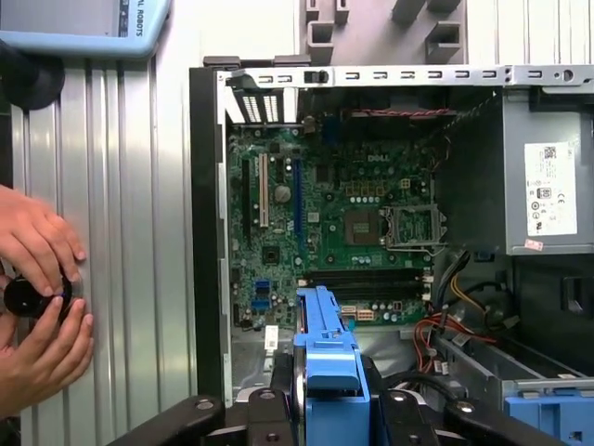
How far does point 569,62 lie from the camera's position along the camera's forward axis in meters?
0.465

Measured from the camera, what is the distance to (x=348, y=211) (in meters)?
0.443

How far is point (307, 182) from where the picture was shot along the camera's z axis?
0.443 meters

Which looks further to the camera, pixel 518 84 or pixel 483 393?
pixel 483 393

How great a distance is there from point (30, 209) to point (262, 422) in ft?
1.495

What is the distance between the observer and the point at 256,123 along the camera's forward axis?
17.05 inches

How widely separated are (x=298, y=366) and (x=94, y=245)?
413 millimetres

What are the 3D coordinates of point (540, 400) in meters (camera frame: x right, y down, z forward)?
(0.201, 0.142, 0.299)

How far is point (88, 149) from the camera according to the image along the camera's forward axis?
0.454 metres

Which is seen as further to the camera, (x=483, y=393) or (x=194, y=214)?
(x=483, y=393)

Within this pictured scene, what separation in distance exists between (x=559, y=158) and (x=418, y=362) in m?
0.261

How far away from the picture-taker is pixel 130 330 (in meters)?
0.459

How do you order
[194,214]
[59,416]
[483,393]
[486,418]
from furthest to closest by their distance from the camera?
[59,416], [483,393], [194,214], [486,418]

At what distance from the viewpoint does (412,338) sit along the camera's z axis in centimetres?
45.3

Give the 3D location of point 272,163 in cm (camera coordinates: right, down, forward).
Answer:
(-3.0, -7.7, 44.1)

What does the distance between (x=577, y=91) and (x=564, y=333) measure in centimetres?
23.4

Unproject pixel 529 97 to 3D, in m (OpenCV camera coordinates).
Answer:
(0.196, -0.110, 0.306)

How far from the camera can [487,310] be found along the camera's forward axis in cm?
40.4

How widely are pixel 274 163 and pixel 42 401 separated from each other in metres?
0.410

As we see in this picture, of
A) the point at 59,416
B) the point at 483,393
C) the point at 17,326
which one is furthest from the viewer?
the point at 59,416

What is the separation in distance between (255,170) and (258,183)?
0.016 metres

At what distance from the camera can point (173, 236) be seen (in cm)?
45.8
